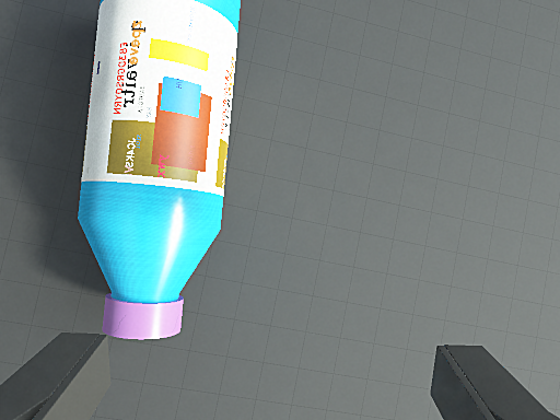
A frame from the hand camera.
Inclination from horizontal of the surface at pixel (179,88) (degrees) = 20°
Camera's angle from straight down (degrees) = 8°
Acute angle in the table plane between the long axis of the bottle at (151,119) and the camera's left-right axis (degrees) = 85°
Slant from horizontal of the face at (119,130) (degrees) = 21°
